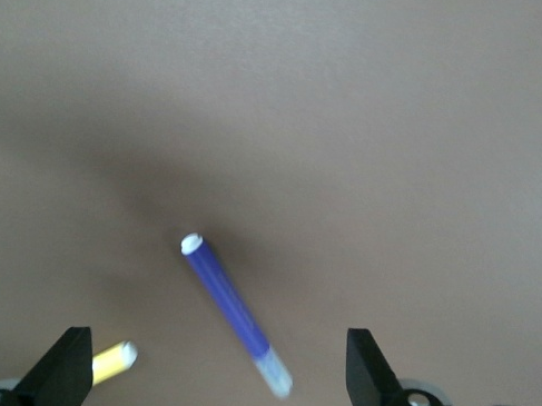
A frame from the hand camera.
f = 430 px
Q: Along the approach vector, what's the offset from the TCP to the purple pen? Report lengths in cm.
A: 11.5 cm
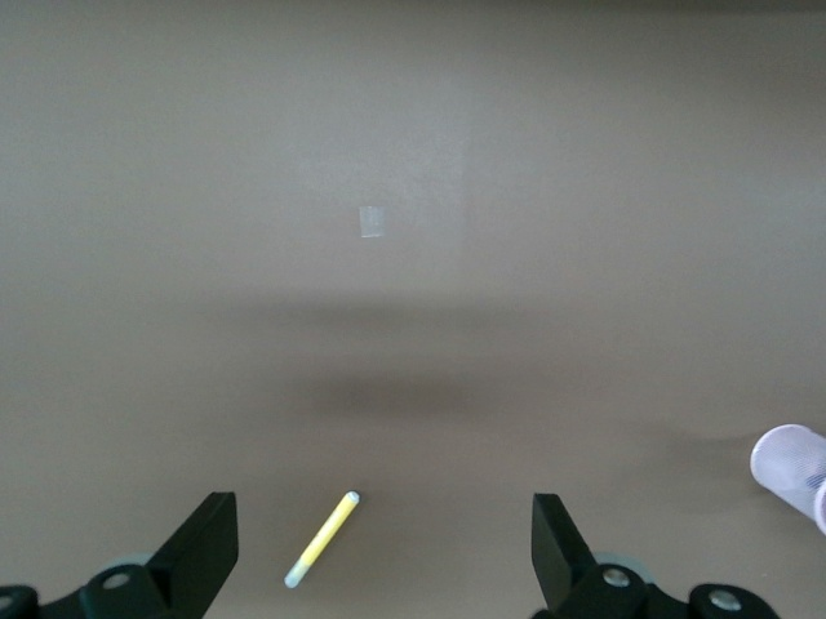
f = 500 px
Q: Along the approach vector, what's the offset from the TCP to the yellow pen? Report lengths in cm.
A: 36.9 cm
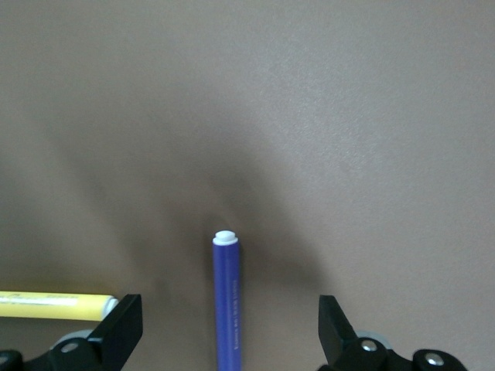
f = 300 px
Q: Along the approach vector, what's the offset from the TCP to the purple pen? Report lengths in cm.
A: 1.8 cm
